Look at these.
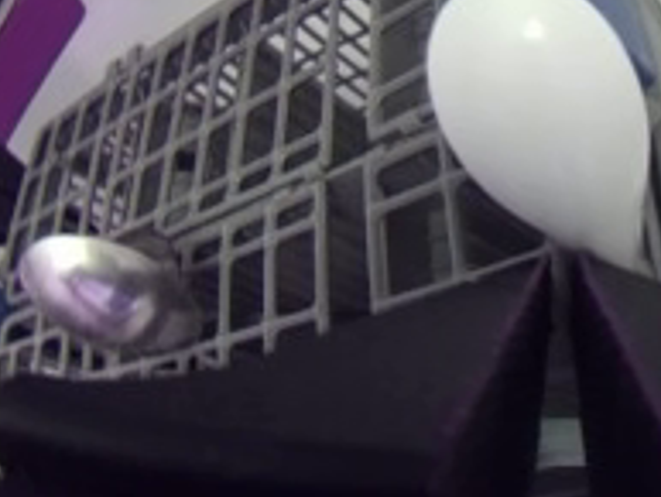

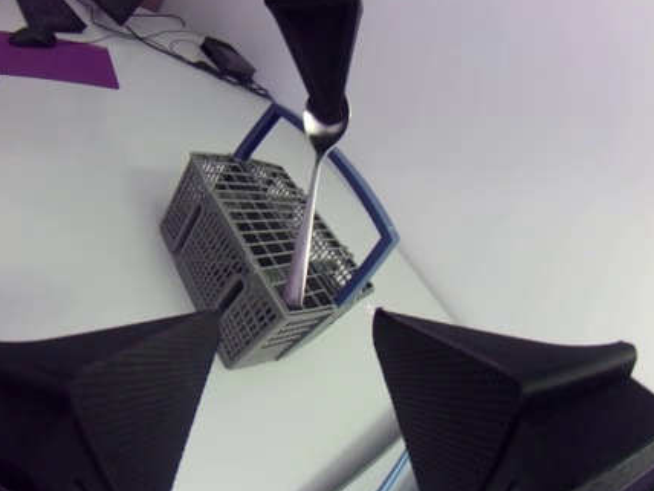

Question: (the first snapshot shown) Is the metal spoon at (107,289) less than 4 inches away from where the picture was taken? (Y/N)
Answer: N

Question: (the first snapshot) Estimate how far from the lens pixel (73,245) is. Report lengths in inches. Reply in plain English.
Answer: Somewhere near 5.5 inches.

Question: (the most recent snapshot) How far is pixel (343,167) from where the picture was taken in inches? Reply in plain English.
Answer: 12.4 inches or so.

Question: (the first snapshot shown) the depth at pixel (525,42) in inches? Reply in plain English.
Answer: Approximately 3.4 inches.

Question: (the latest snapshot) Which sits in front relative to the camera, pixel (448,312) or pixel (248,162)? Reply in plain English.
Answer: The closer one is pixel (248,162).

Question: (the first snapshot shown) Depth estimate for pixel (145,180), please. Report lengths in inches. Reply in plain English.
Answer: That's 7.4 inches.

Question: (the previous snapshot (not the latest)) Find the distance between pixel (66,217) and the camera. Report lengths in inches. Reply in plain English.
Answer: Somewhere near 8.2 inches.

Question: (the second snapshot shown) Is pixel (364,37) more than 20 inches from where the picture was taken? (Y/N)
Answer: Y

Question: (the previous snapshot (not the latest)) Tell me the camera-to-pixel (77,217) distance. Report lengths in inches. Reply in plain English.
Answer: Maybe 8.2 inches.

